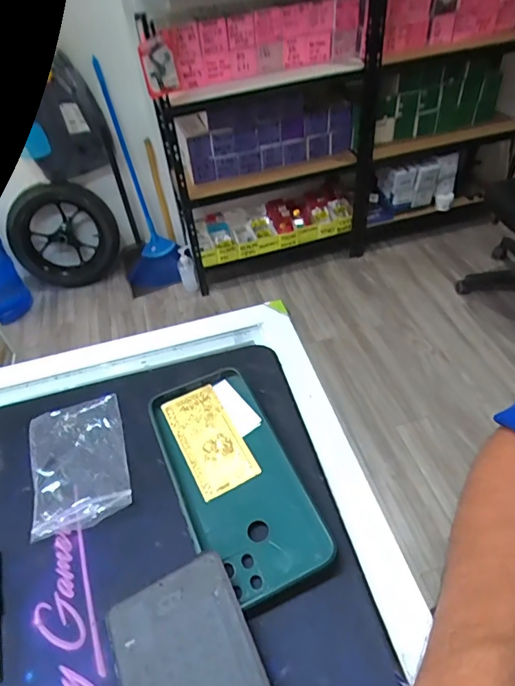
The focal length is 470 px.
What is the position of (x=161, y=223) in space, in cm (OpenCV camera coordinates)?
(-40.2, -49.7, 195.5)

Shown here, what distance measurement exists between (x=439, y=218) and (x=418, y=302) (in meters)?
0.489

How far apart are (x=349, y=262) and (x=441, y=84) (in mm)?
727

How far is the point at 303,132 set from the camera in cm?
163.1

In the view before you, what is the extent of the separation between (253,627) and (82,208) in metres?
1.819

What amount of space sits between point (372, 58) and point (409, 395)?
106.5cm

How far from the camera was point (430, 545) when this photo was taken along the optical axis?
1254 millimetres

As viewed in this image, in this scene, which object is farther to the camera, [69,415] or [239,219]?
[239,219]

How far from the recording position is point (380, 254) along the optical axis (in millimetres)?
2075

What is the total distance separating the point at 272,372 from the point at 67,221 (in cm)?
171.5

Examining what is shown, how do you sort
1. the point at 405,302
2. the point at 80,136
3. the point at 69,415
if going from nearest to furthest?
the point at 69,415 → the point at 80,136 → the point at 405,302

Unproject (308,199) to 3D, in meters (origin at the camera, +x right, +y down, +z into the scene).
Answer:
(0.202, -0.566, 1.853)

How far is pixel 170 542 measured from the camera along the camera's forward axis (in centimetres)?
30.6

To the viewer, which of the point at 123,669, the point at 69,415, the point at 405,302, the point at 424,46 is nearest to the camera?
the point at 123,669

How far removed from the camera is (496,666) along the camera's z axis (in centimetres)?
18.2

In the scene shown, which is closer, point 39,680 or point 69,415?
point 39,680

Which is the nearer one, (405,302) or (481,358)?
(481,358)

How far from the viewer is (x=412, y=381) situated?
1.616 metres

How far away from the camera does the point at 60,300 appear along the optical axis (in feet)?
6.448

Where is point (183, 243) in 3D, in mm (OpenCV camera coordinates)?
(-313, -421, 1987)

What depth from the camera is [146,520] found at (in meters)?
0.319

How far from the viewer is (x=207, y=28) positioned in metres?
1.296

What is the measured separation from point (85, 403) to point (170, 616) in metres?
0.181
